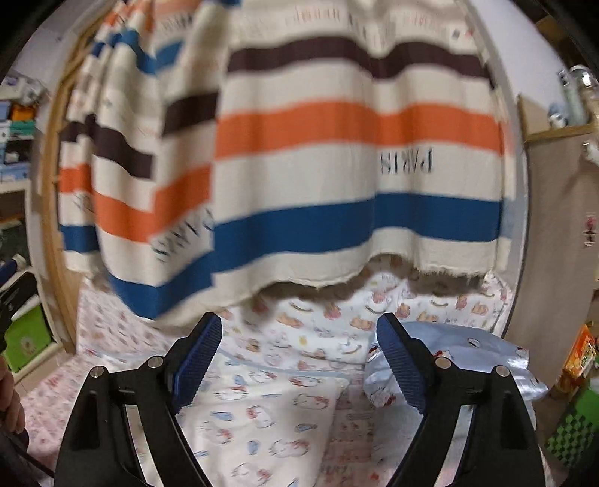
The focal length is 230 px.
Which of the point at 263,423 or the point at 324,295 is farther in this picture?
the point at 324,295

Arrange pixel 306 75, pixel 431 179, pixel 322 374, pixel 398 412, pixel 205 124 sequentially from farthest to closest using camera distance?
pixel 322 374, pixel 205 124, pixel 431 179, pixel 306 75, pixel 398 412

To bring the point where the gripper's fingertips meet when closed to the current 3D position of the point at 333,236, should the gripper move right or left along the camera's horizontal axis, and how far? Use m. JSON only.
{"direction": "right", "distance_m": 0.040}

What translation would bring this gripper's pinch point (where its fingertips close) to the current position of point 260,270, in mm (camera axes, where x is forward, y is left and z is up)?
(180, 56, 12)

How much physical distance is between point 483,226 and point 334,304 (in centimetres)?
27.6

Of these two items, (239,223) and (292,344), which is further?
(292,344)

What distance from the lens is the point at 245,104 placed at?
0.253m

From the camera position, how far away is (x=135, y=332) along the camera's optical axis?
46.2cm

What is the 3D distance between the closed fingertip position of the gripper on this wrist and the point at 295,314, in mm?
269

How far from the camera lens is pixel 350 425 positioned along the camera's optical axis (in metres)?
0.268

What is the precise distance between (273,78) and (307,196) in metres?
0.177

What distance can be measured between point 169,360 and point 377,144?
0.368 m

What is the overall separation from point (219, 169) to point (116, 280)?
0.284 meters

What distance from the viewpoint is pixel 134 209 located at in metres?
0.346

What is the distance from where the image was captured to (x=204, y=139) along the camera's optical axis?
315mm

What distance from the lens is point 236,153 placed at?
0.859 ft

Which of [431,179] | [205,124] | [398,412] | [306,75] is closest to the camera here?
[398,412]

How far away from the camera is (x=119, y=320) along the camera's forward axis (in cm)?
46.6

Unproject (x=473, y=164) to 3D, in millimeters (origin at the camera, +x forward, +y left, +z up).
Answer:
(239, -245, 124)

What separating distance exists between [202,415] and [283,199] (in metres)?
0.352

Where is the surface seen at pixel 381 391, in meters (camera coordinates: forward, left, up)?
(0.246, -0.105, -0.180)

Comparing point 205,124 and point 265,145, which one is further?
point 205,124

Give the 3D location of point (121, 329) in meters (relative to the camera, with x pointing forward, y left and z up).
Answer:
(0.475, 0.502, -0.217)

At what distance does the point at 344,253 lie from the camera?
294mm

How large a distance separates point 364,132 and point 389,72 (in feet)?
0.493

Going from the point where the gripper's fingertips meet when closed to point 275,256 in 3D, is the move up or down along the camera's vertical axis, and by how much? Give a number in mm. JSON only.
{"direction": "up", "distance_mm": 32}

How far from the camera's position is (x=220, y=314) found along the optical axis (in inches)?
15.80
